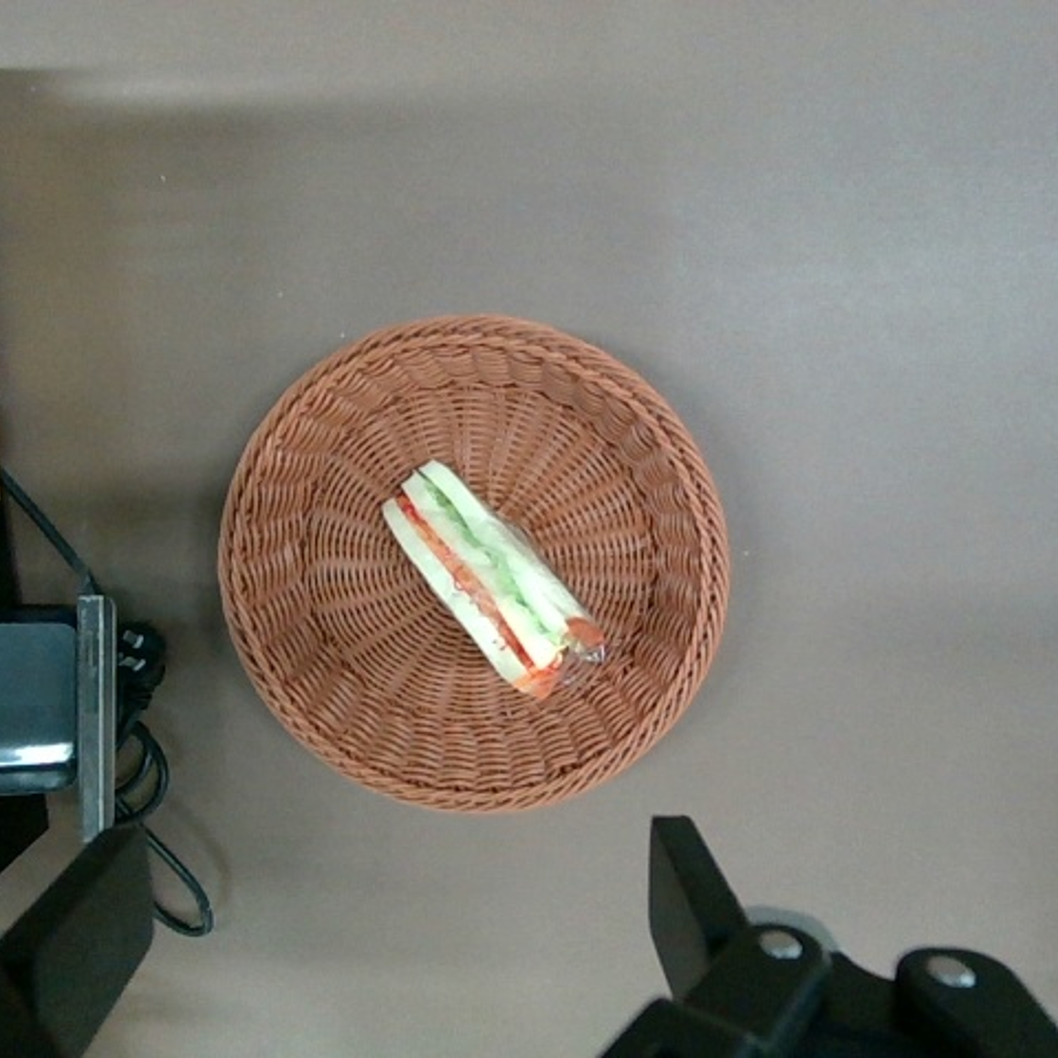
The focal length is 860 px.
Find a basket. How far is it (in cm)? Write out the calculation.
Position in the image: (307, 664)
Opposite edges: (219, 565), (728, 565)
Span in pixels = 728 - 219 = 509 px
True span ≈ 29.1 cm
Depth = focal length · true span / span in pixels = 860 · 29.1 / 509 = 49.2 cm
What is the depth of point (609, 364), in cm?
46.0
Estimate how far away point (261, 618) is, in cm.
50.8
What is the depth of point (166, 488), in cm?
54.1
